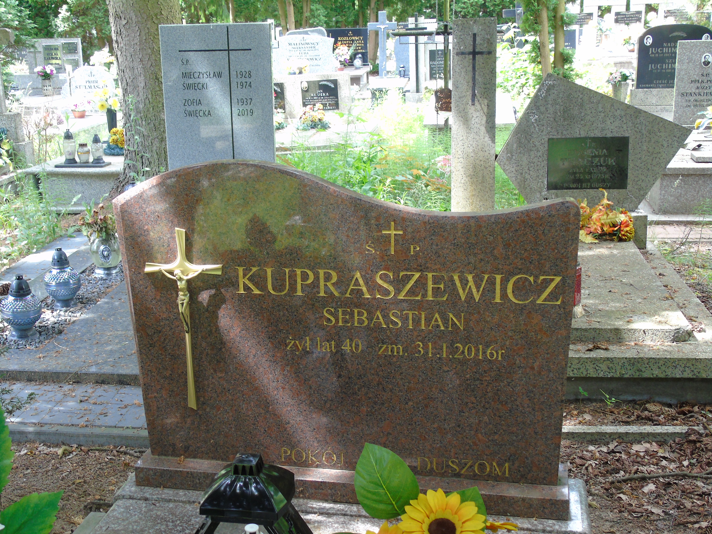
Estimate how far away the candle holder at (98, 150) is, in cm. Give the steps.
Edges: (95, 134), (100, 166)
Physical size ≈ 24.4 cm
Size in pixels = √((100 - 95)² + (166 - 134)²) = 32 px
Focal length ≈ 930 px
Distance from the camera = focal length × physical size / size in pixels = 930 × 24.4 / 32 = 709.1 cm
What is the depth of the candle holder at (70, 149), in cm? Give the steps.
Edges: (68, 129), (70, 164)
Physical size ≈ 27.2 cm
Size in pixels = √((70 - 68)² + (164 - 129)²) = 35 px
Distance from the camera = focal length × physical size / size in pixels = 930 × 27.2 / 35 = 722.7 cm
